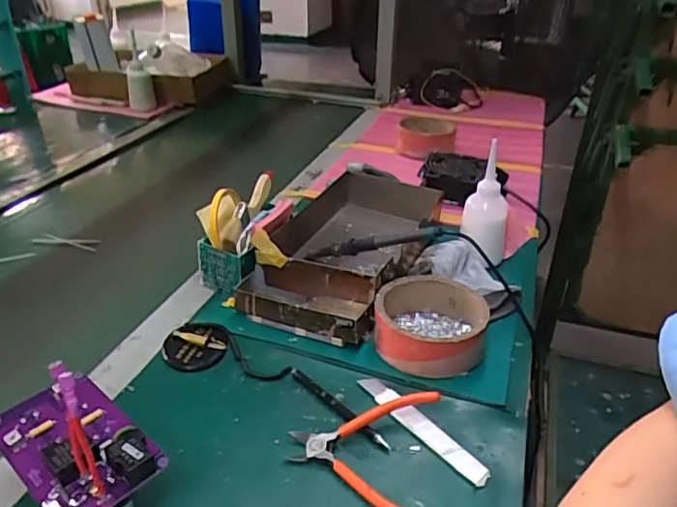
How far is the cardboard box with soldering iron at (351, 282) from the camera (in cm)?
76.5
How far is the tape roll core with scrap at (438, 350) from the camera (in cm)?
62.6
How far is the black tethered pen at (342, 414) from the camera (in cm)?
55.0
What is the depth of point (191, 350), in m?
0.61
